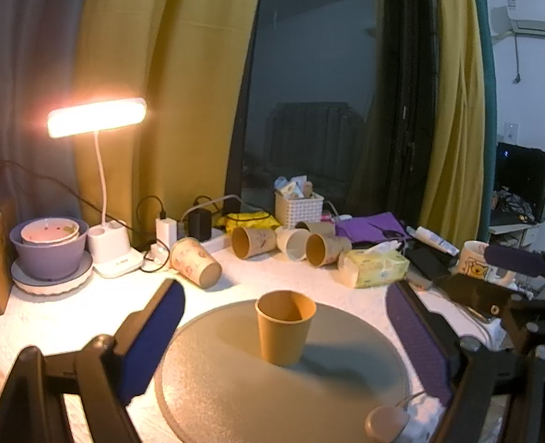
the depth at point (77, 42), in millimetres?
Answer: approximately 348 mm
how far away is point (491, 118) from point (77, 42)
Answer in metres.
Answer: approximately 1.476 m
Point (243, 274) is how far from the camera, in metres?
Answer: approximately 0.566 m
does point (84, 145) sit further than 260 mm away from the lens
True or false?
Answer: true
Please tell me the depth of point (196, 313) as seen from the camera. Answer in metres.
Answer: approximately 0.426 m
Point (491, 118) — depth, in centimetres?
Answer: approximately 95.3 cm
